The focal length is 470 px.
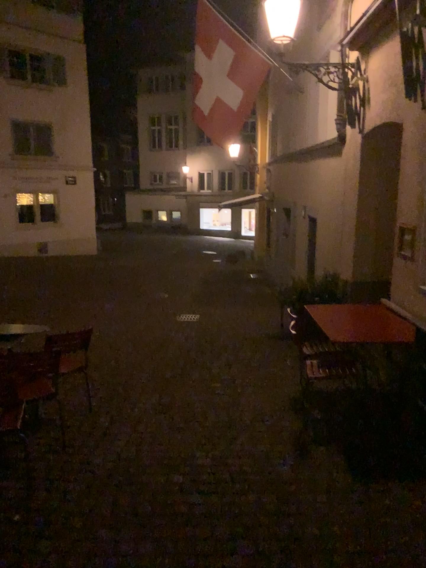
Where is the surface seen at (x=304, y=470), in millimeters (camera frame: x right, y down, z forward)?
(577, 1210, 2963)

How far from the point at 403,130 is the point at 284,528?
11.7ft

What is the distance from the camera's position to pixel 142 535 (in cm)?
237

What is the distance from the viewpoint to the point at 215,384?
4.64 metres

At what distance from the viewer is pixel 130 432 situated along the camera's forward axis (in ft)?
11.7

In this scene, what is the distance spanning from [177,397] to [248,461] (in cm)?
134

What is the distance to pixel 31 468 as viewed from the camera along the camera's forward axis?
3.00 m

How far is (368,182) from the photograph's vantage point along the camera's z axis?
483 cm

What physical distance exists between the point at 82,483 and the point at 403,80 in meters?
3.91

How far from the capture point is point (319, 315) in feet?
14.4

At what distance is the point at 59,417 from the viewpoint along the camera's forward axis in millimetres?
3844

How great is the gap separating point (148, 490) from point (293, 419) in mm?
1399

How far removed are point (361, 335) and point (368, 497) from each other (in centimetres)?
145

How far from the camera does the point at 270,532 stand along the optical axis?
237cm

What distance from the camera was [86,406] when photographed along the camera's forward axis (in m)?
4.10

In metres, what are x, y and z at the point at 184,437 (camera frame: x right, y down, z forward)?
(-0.21, 1.18, 3.48)

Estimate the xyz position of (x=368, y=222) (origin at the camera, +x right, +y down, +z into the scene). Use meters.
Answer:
(1.62, -0.58, 4.89)
